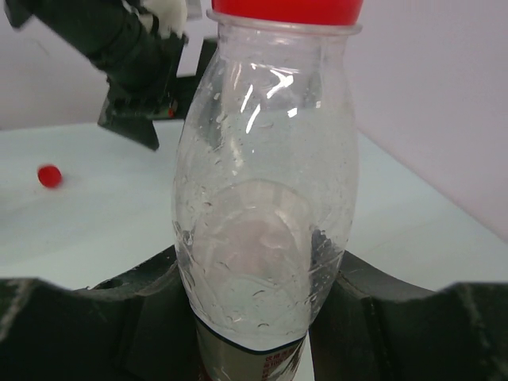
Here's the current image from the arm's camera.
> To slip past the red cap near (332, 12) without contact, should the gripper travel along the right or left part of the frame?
Left.
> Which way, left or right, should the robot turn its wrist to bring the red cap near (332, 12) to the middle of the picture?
Right.
